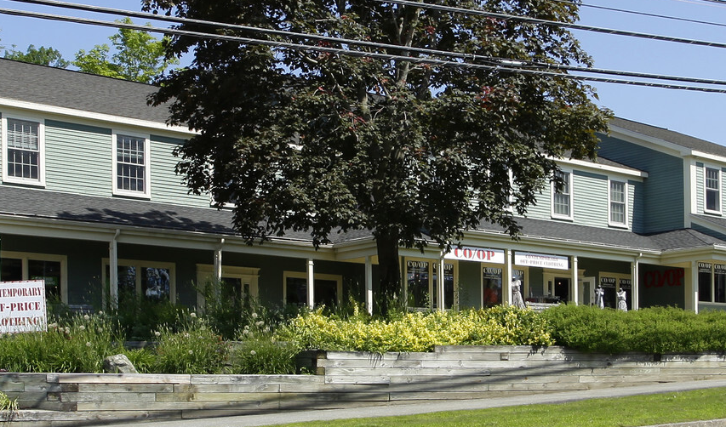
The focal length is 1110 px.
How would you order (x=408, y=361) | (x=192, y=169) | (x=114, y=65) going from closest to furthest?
(x=408, y=361), (x=192, y=169), (x=114, y=65)

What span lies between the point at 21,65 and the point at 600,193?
20.8 m

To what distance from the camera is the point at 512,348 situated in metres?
23.5

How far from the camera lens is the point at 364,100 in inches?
933

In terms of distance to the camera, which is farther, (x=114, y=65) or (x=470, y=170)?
(x=114, y=65)

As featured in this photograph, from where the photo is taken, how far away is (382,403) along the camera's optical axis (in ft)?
69.8

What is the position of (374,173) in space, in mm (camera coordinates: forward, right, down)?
(23118, 247, -839)

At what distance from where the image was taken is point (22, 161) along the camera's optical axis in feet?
101

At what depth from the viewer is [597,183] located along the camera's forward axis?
1630 inches

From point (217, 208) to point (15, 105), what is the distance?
237 inches

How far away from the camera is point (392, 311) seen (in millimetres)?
24545

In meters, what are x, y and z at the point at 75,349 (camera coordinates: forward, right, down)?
(20.64, -5.17, 2.45)

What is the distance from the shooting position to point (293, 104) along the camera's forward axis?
23.0 meters

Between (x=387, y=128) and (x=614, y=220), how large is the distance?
69.0ft

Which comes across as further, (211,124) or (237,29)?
(211,124)

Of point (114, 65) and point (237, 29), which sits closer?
point (237, 29)

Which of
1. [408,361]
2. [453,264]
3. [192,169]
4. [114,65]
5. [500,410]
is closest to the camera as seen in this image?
[500,410]

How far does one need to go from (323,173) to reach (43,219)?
822 cm

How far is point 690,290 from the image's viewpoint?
3935 centimetres

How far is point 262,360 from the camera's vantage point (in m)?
21.6

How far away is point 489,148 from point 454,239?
3.21 m

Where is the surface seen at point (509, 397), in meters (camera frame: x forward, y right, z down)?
(22.29, 2.95, 3.70)

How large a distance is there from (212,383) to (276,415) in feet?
4.37
